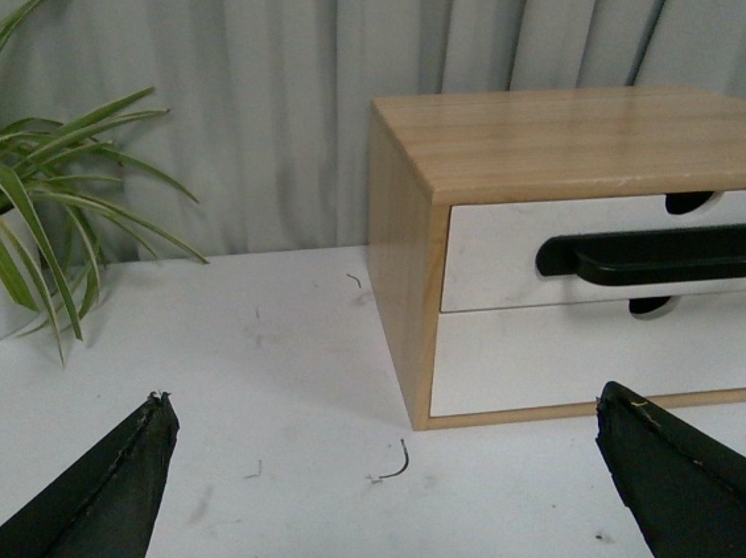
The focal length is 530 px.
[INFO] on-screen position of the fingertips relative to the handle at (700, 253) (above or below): Below.
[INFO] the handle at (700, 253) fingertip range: 32 centimetres.
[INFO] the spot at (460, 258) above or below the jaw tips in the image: Above.
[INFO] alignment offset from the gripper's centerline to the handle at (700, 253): Right by 23 centimetres, then down by 8 centimetres.
